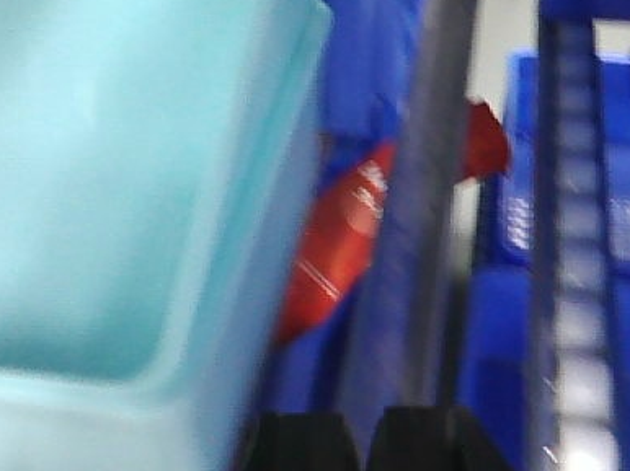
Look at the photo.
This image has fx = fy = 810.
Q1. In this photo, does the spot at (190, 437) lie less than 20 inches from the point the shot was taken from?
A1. yes

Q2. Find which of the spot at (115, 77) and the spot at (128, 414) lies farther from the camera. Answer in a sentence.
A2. Comparing the spot at (115, 77) with the spot at (128, 414), the object at greater depth is the spot at (115, 77).

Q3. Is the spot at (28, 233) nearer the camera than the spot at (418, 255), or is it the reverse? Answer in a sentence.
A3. Measured from the camera, the closer of the spot at (28, 233) and the spot at (418, 255) is the spot at (28, 233).

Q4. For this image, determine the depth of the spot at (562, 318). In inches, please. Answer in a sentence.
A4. From where the picture was taken, the spot at (562, 318) is about 15.6 inches away.

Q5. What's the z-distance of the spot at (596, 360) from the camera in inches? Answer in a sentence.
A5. The camera's distance to the spot at (596, 360) comes out to 14.8 inches.

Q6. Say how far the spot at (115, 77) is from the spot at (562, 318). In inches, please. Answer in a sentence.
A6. The 3D distance between the spot at (115, 77) and the spot at (562, 318) comes to 9.5 inches.

